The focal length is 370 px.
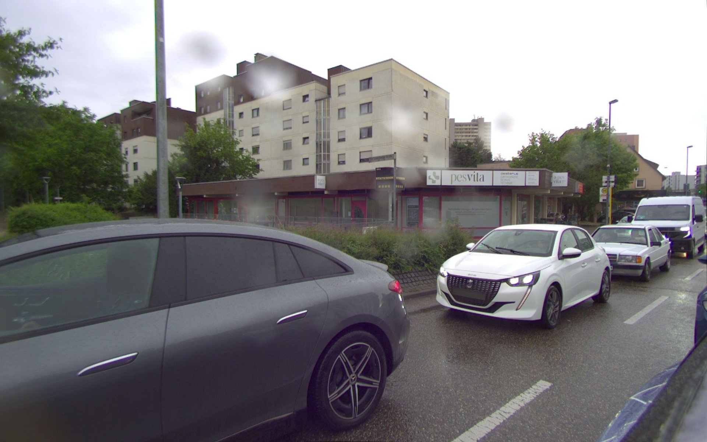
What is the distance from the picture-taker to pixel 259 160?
180ft

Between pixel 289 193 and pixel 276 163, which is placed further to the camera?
pixel 276 163

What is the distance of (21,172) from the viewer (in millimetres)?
37708

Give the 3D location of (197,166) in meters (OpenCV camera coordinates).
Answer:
(-15.90, -5.04, 38.32)

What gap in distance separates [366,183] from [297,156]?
95.8ft

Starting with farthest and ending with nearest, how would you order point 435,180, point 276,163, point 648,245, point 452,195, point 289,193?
point 276,163 > point 289,193 > point 452,195 > point 435,180 > point 648,245

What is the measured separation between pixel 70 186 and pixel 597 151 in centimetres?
5818

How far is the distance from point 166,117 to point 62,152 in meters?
38.1

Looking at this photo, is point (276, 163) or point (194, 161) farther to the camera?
point (276, 163)

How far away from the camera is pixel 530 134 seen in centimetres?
4574

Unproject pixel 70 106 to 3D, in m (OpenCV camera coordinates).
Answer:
(-4.71, -1.79, 6.19)

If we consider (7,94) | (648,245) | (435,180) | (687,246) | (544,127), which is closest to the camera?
(7,94)

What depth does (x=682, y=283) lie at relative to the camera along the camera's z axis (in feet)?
27.9

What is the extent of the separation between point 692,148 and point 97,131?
72.4 meters

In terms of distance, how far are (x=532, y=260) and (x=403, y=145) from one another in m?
38.2

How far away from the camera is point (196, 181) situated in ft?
129

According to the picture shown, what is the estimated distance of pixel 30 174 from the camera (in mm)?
37425

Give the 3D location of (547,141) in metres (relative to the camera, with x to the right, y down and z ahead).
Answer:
(23.34, -8.51, 42.92)

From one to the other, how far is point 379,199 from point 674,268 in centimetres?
1518

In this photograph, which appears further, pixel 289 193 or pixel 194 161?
pixel 194 161

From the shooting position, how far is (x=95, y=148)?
139ft

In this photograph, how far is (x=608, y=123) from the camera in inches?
1766

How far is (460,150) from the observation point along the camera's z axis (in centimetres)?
6691
